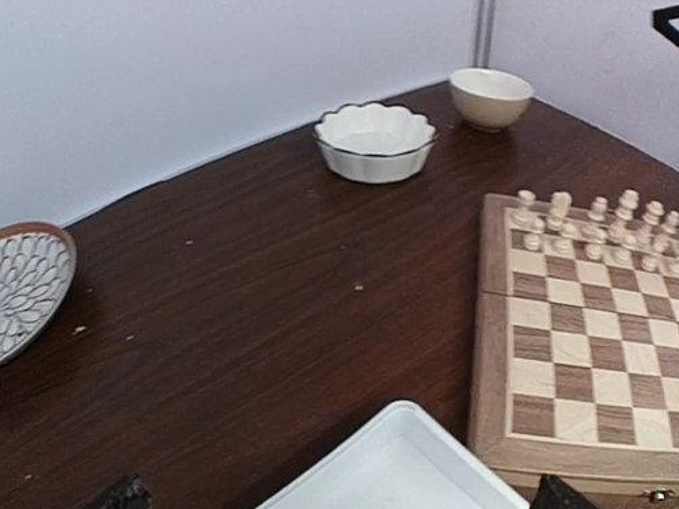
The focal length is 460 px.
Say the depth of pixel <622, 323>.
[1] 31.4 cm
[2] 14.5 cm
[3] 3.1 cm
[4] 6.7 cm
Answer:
[1]
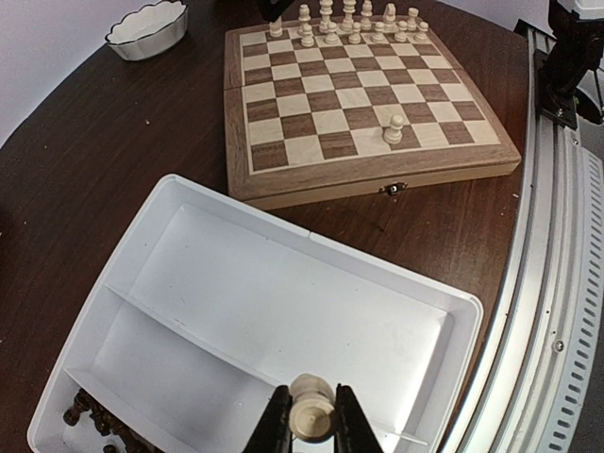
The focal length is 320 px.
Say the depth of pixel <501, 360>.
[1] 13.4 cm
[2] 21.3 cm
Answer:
[2]
